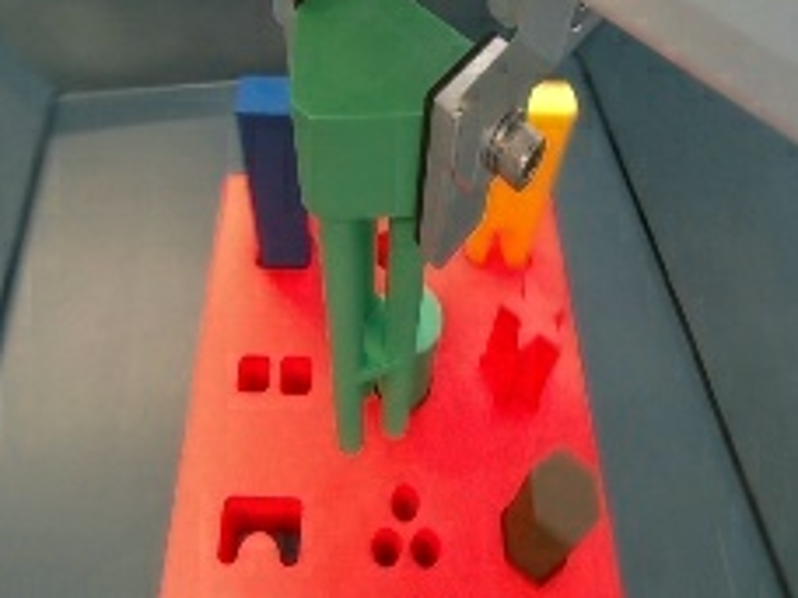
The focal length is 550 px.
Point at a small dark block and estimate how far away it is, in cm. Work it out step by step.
Location: (554, 512)
Endpoints: (513, 560), (586, 470)
Apparent size = √((586 − 513)² + (560 − 470)²) = 116 px
Real size ≈ 5.2 cm
Depth = focal length × real size ÷ apparent size = 550 × 5.2 ÷ 116 = 24.7 cm
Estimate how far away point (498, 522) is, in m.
0.28
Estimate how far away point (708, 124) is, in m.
0.41
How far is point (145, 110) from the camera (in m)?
0.48
